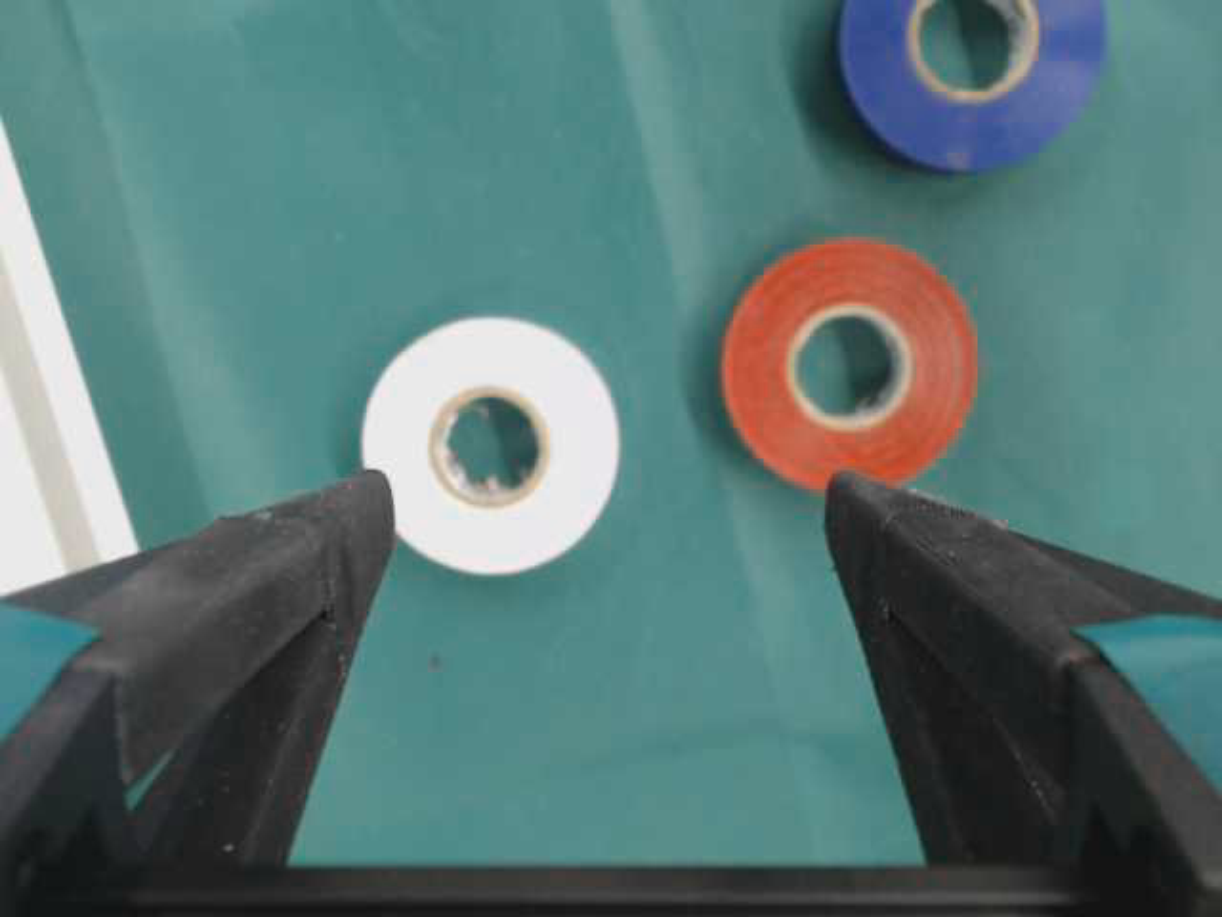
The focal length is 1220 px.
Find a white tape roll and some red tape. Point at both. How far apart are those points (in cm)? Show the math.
White tape roll: at (468, 526), depth ≈ 37.1 cm
Red tape: at (875, 281), depth ≈ 35.8 cm
Offset in the image plane ≈ 14.1 cm
Depth offset = 37.1 - 35.8 = 1.3 cm
Straight-line distance = √(offset in the image plane² + depth offset²) = √(14.1² + 1.3²) = 14.2 cm
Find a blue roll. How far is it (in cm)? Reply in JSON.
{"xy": [948, 128], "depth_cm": 35.3}
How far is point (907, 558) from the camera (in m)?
0.132
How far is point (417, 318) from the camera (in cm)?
38.2
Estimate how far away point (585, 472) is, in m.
0.367
